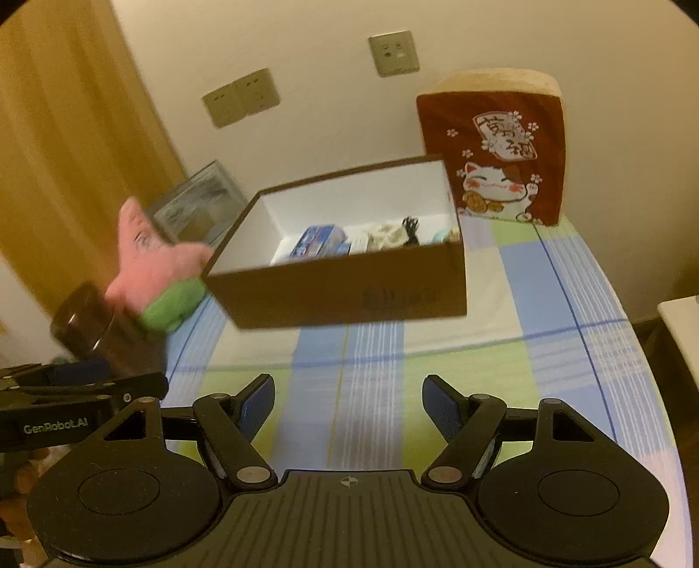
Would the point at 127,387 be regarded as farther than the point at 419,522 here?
Yes

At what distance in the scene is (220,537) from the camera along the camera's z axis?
1.54 inches

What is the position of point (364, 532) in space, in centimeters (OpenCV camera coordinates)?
(0.3, 3.7, 4.3)

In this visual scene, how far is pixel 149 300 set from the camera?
0.48 meters

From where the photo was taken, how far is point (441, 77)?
0.52 m

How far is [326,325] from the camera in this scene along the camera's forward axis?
1.474 feet

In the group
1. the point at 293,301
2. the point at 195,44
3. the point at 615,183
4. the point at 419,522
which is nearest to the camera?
the point at 419,522

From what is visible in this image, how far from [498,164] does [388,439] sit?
1.384 feet

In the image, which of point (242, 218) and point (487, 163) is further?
point (242, 218)

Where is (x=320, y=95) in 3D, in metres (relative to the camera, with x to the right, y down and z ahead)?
(-0.059, -0.429, 0.577)

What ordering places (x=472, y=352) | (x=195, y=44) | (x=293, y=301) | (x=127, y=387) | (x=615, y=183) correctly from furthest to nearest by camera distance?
(x=615, y=183)
(x=195, y=44)
(x=293, y=301)
(x=472, y=352)
(x=127, y=387)

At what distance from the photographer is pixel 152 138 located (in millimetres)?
593

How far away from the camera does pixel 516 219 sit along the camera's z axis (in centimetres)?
48.3

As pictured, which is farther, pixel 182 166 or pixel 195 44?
pixel 182 166

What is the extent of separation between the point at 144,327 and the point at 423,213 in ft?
1.76

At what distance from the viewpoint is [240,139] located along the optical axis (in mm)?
655

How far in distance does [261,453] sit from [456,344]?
0.859ft

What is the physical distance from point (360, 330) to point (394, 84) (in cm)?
49.3

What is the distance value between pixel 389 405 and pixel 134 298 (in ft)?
1.45

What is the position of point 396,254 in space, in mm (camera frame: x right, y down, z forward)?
(50, -50, 337)

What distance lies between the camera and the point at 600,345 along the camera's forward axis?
29.8 centimetres

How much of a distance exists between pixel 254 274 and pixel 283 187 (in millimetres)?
249

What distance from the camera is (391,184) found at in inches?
20.86
